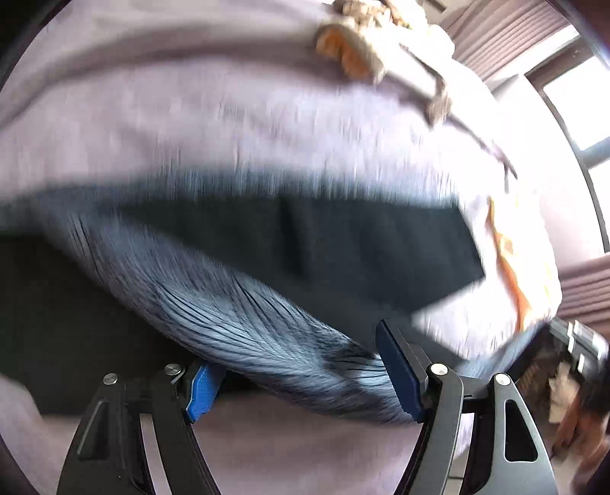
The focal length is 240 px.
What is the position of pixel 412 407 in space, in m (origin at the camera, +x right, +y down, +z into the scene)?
(0.038, 0.053, 0.064)

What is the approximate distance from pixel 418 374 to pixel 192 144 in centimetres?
22.6

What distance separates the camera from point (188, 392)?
0.207ft

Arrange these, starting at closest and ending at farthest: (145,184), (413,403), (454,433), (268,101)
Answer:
(454,433)
(413,403)
(145,184)
(268,101)

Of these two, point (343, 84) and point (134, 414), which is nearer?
point (134, 414)

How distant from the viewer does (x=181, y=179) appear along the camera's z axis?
16.1cm

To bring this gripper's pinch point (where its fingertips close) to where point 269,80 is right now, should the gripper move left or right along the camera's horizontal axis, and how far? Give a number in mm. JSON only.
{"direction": "left", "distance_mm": 44}

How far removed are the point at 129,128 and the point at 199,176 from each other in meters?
0.113

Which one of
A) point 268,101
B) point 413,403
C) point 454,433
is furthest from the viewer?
point 268,101

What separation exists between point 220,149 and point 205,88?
11.1 cm

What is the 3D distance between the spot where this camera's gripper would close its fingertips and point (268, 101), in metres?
0.226

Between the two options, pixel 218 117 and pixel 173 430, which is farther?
pixel 218 117

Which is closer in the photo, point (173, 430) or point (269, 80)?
point (173, 430)

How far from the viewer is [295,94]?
0.229 m

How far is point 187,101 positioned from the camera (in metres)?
0.187

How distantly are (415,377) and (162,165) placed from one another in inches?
8.79

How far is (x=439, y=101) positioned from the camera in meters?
0.329

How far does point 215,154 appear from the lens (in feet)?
0.567

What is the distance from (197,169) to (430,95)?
1.464 feet

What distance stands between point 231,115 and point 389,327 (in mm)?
225

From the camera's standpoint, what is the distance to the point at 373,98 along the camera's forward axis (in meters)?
0.282

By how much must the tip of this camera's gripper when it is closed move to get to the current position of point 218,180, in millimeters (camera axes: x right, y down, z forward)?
(-68, -96, 37)

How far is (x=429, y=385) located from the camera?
6.8 cm

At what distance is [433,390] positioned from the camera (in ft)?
0.211

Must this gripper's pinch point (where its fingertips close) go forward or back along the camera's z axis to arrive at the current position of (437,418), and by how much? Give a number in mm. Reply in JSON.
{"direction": "back", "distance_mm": 83}

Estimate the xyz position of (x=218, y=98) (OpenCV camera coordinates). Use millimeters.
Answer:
(-93, -173, 197)

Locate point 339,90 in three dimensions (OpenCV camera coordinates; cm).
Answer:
(4.7, -23.2, 26.0)
